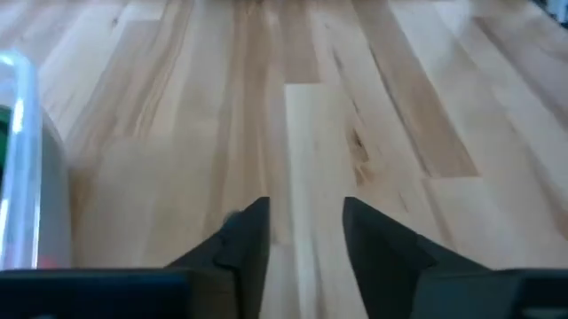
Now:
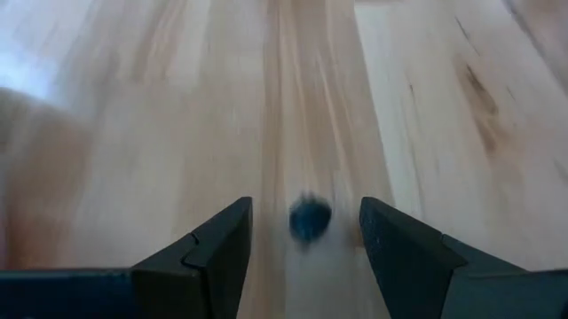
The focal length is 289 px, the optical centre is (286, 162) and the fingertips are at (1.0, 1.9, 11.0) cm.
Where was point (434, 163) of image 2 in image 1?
[322, 194]
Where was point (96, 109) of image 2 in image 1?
[98, 158]
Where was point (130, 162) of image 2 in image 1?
[120, 195]
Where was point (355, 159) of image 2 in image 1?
[272, 192]
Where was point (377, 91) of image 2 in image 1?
[293, 146]
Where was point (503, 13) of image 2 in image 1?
[384, 96]
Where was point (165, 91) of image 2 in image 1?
[148, 145]
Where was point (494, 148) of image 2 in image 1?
[363, 183]
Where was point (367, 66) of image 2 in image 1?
[289, 128]
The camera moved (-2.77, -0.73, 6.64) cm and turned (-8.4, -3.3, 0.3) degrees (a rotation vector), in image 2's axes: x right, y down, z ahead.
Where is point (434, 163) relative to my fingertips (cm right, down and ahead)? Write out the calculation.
Match in image 1: (322, 194)
Lens distortion: small
With the camera's turn undone = (322, 194) rotated by (8.4, 3.3, -0.3) degrees = (339, 151)
Disparity in x = 339 − 434 = -95 px
Pixels from centre = 339 − 286 = 53 px
Depth = (focal length × move right − pixels from centre × move ahead) ÷ disparity = (289 × (-2.77) − 53 × 6.64) ÷ (-95) = (-800.53 − 351.92) ÷ (-95) = -1152.45 ÷ (-95) = 12.1 cm
Right of the camera = (x − centre x) × depth ÷ focal length = (434 − 286) × 12.1 ÷ 289 = 6.2 cm
Down from the camera = (y − centre y) × depth ÷ focal length = (163 − 162) × 12.1 ÷ 289 = 0.0 cm
Offset = (right, down, depth) − fingertips = (6.2, 0.0, 12.1) − (1.0, 1.9, 11.0) = (5.2, -1.9, 1.1) cm
Is that point where the fingertips would close? no
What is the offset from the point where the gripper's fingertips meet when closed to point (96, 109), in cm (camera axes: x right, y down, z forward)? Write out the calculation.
Match in image 1: (98, 158)
Lens distortion: small
With the camera's turn undone = (98, 158) rotated by (8.4, 3.3, -0.3) degrees = (119, 117)
Disparity in x = 119 − 96 = 23 px
Pixels from centre = 119 − 286 = -167 px
Depth = (focal length × move right − pixels from centre × move ahead) ÷ disparity = (289 × (-2.77) − (-167) × 6.64) ÷ 23 = (-800.53 − (-1108.88)) ÷ 23 = 308.35 ÷ 23 = 13.4 cm
Right of the camera = (x − centre x) × depth ÷ focal length = (96 − 286) × 13.4 ÷ 289 = -8.8 cm
Down from the camera = (y − centre y) × depth ÷ focal length = (109 − 162) × 13.4 ÷ 289 = -2.5 cm
Offset = (right, down, depth) − fingertips = (-8.8, -2.5, 13.4) − (1.0, 1.9, 11.0) = (-9.8, -4.4, 2.4) cm
Is that point where the fingertips would close? no
